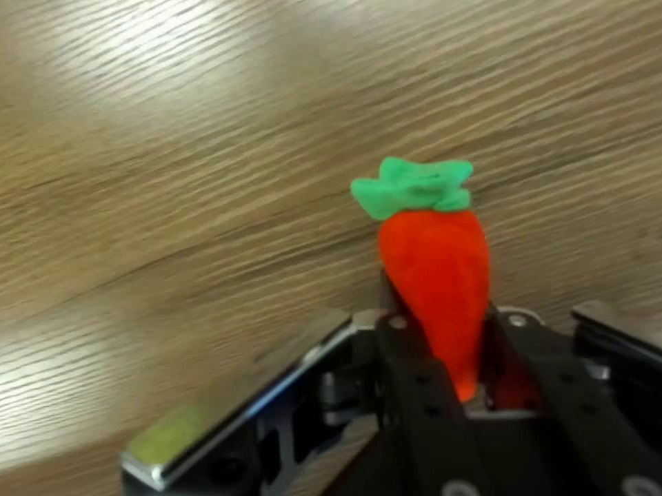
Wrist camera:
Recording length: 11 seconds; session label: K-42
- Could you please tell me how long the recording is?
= The recording is 11 seconds long.
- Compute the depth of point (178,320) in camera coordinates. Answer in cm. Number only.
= 24.0
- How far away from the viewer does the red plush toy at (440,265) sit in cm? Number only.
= 14.2
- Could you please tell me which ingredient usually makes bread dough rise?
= Yeast
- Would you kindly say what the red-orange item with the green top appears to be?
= It appears to be a toy carrot.
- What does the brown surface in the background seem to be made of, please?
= It seems to be made of wood or a wood-look material.
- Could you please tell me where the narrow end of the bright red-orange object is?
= Its narrow end is between the black fingers of the gripper.
